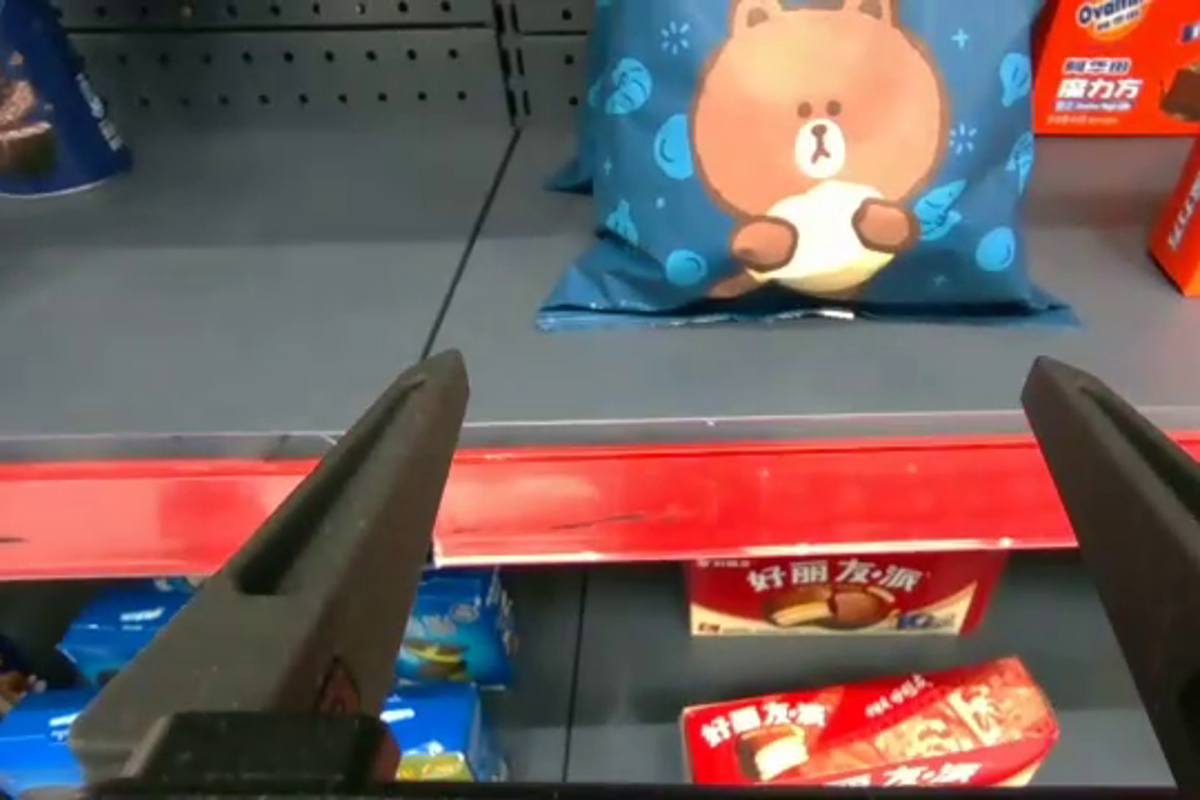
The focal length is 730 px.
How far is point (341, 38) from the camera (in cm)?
46.4
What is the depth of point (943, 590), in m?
0.611
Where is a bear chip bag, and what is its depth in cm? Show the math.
Location: (814, 125)
Opposite edges: (598, 164), (1032, 157)
Span in the image = √((1032 − 598)² + (164 − 157)²) = 434 px
Actual span ≈ 15.6 cm
Distance = focal length × actual span ÷ span in the image = 730 × 15.6 ÷ 434 = 26.2 cm
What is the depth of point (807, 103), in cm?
24.1
